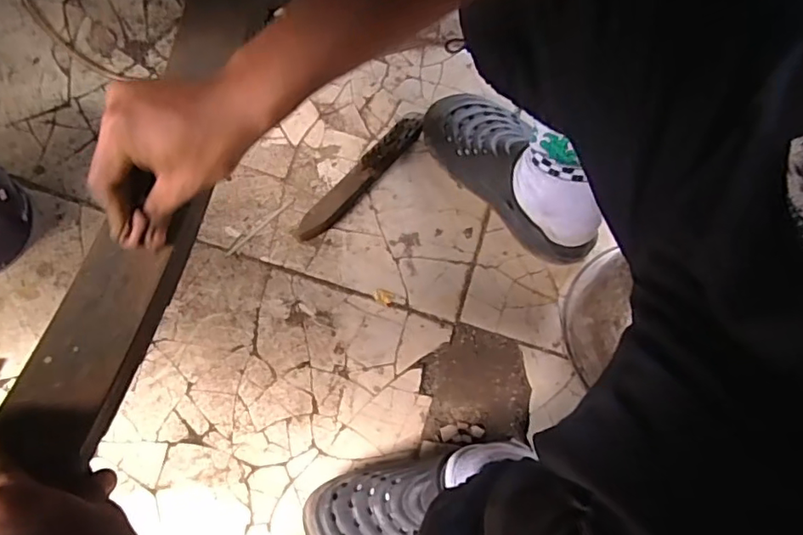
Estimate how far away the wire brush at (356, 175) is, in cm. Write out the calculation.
Edge pixels: (421, 115), (300, 241)
Physical size across the view ≈ 22.8 cm
Size in pixels = sqrt((421 - 300)^2 + (241 - 115)^2) = 175 px
Focal length ≈ 540 px
Distance from the camera = focal length * physical size / size in pixels = 540 * 22.8 / 175 = 70.4 cm
